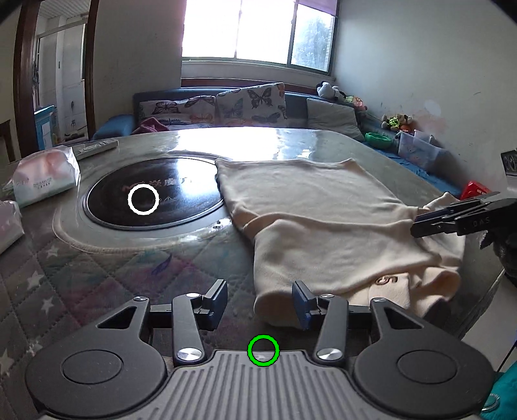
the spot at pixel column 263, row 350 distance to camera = 15.0 cm
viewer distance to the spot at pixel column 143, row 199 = 30.2 cm
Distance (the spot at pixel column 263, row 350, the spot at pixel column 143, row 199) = 25.4 cm
